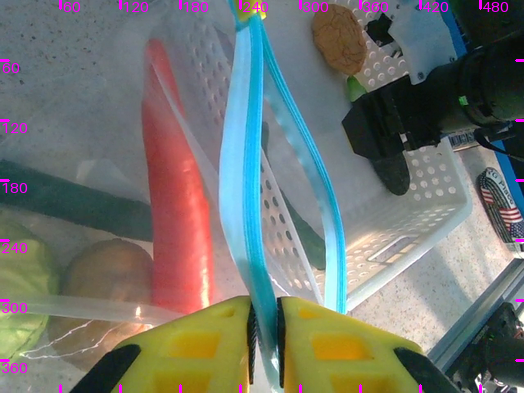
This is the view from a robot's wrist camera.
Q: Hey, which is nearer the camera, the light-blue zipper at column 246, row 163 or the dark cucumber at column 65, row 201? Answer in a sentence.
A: The light-blue zipper is in front.
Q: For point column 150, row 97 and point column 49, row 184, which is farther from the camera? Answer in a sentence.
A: Point column 150, row 97 is the farther one.
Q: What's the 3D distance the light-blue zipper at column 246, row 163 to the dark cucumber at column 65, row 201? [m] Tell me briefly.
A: ~0.212 meters
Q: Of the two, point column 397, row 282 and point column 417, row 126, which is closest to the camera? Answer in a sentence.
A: That would be point column 417, row 126.
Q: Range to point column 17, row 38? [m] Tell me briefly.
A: Maybe 0.249 meters.
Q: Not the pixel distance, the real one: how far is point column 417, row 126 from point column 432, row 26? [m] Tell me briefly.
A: About 0.085 meters, straight-line.
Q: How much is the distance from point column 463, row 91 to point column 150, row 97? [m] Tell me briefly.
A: Looks like 0.260 meters.
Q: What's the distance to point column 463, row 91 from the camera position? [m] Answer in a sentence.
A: I'd estimate 0.237 meters.
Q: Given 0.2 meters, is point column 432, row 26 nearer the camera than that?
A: no
